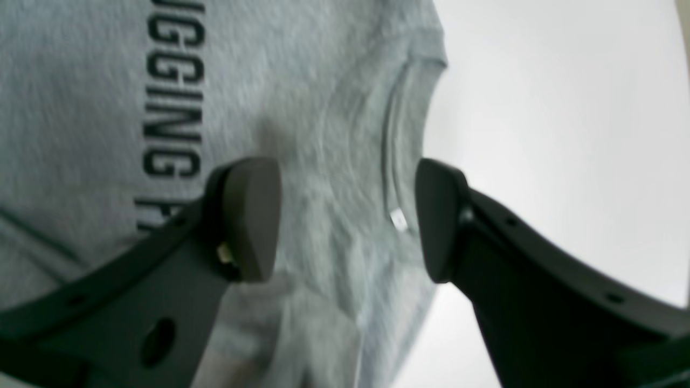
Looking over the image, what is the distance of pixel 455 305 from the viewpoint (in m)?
0.236

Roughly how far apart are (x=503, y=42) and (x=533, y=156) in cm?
10.3

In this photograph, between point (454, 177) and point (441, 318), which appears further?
point (441, 318)

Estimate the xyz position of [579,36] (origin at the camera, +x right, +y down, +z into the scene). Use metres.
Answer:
(0.221, -0.149, 0.276)

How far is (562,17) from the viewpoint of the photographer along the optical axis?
273 mm

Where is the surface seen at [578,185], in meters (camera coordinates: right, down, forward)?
(0.212, -0.008, 0.267)

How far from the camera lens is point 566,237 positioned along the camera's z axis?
261 millimetres

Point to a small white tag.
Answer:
[398,220]

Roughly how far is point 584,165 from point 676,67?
16.8 centimetres

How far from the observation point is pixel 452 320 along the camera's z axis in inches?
9.22

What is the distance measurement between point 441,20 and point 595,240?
0.786ft

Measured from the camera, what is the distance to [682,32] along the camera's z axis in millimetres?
306

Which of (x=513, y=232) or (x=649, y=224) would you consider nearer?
(x=513, y=232)

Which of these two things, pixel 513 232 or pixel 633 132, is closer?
pixel 513 232

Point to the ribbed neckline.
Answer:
(396,134)

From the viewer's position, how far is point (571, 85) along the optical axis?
10.66 inches

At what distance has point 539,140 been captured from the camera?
26.1cm

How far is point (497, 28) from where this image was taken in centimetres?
25.8

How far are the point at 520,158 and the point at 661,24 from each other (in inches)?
9.19
